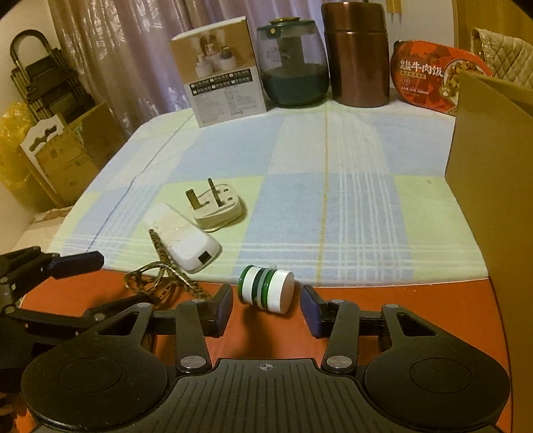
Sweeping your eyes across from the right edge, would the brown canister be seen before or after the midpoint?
before

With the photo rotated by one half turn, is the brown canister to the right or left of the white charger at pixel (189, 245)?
left

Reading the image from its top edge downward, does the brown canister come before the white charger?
yes

